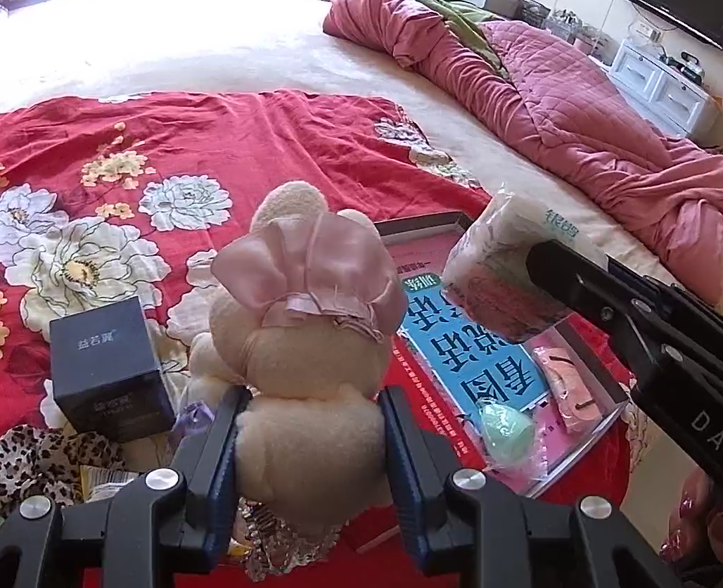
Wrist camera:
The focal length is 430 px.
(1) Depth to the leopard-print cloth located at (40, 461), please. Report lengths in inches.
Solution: 7.9 in
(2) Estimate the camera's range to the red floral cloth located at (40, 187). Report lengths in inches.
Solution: 15.9 in
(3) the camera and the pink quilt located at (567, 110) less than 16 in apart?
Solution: no
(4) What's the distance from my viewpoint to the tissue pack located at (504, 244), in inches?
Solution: 6.1 in
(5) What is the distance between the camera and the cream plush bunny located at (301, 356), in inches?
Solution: 4.2 in
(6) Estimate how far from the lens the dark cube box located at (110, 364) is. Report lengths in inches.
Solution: 9.2 in
